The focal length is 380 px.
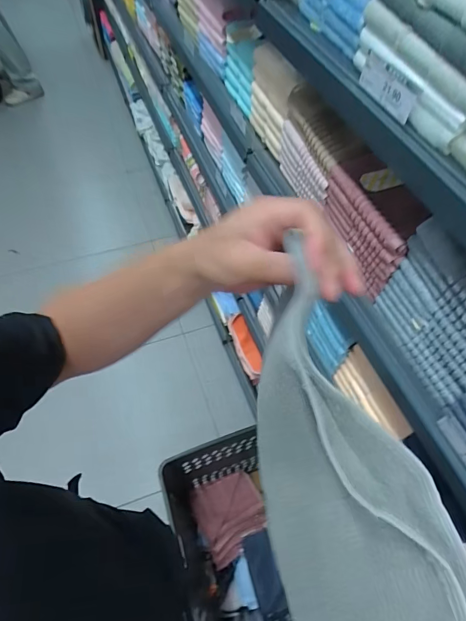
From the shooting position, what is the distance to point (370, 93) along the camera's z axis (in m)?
0.497

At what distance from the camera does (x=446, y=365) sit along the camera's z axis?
0.519 meters

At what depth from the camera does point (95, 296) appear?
0.397 m

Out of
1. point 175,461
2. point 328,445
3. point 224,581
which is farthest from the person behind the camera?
point 224,581

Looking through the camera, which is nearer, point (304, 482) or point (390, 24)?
point (304, 482)

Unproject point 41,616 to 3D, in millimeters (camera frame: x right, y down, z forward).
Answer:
(-121, 193, 234)

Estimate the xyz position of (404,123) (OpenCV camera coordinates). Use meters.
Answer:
(0.199, -0.217, 0.458)

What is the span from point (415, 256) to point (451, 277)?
74 millimetres

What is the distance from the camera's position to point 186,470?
105.1cm

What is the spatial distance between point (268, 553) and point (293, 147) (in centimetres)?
104.7

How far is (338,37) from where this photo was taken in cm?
60.2

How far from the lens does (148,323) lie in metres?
0.393

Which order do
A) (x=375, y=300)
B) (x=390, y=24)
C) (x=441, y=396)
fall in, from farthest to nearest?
1. (x=375, y=300)
2. (x=441, y=396)
3. (x=390, y=24)

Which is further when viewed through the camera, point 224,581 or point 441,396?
point 224,581

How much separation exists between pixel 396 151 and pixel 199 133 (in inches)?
41.44

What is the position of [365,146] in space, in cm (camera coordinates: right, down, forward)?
(21.6, -26.7, 64.4)

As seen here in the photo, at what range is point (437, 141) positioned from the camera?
0.420 meters

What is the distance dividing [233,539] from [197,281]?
3.434ft

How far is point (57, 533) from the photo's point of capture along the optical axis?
0.969 ft

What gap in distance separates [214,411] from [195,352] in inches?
11.77

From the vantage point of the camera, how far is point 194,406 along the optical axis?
1.810 m

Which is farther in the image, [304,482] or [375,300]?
[375,300]

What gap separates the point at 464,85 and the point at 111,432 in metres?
1.849
